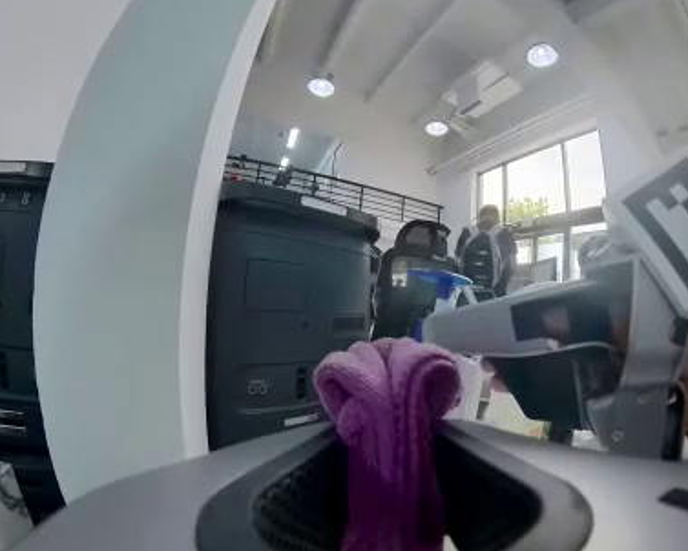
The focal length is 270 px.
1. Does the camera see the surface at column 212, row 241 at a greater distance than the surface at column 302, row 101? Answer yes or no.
no
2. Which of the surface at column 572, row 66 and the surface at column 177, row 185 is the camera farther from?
the surface at column 572, row 66
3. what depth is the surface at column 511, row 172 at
17.2 feet
